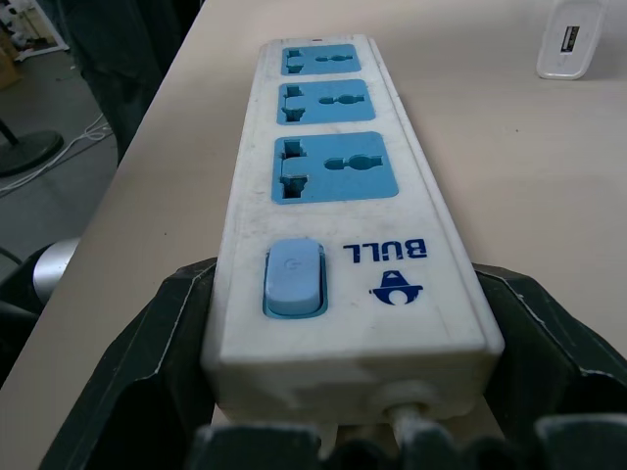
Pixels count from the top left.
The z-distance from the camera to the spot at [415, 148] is 11cm.
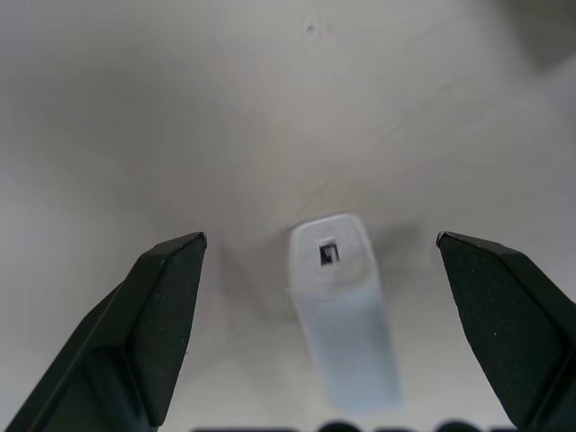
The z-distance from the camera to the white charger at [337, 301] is 11cm.
